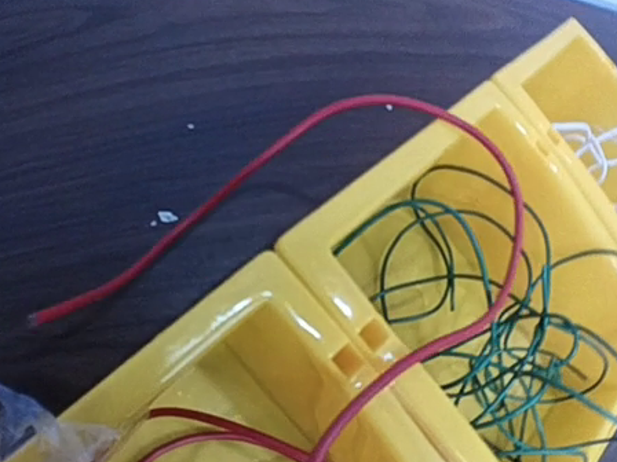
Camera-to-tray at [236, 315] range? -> 11.0 cm
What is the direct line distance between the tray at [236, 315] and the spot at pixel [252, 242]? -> 9.2 cm
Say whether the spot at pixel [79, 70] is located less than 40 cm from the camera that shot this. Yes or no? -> yes
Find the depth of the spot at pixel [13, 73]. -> 19.1 cm
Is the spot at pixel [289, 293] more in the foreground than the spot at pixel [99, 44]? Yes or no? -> yes
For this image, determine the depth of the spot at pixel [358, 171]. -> 23.1 cm
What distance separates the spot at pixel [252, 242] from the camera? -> 20.0 cm
